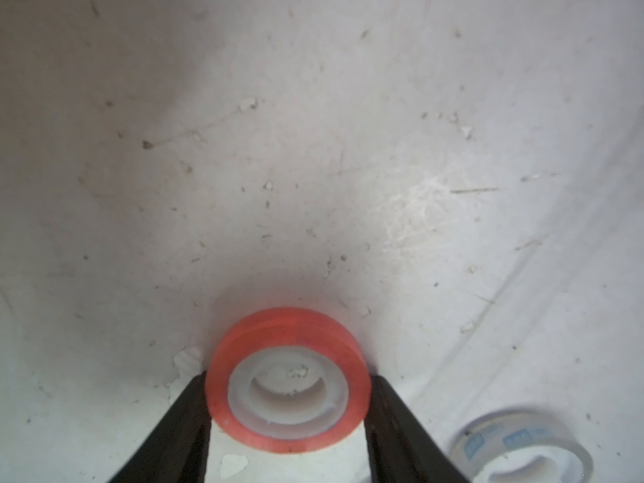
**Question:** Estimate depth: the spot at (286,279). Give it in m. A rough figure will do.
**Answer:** Approximately 0.08 m.

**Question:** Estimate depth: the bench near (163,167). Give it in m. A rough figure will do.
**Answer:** Approximately 0.07 m.

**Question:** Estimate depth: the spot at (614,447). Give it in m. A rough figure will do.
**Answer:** Approximately 0.12 m.

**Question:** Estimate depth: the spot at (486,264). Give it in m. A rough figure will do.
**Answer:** Approximately 0.09 m.

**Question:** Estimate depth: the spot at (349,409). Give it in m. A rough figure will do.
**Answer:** Approximately 0.09 m.

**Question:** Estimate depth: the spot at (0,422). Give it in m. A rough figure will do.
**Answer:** Approximately 0.10 m.

